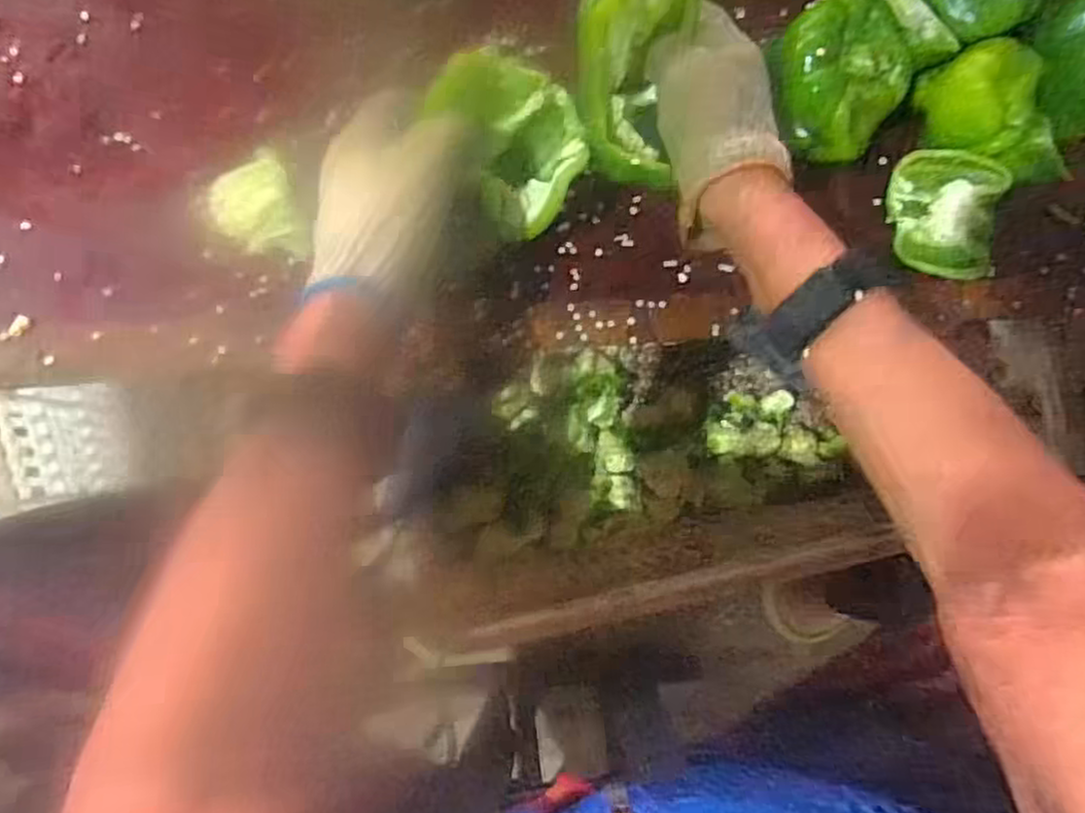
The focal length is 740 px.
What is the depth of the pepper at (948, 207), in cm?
45.8
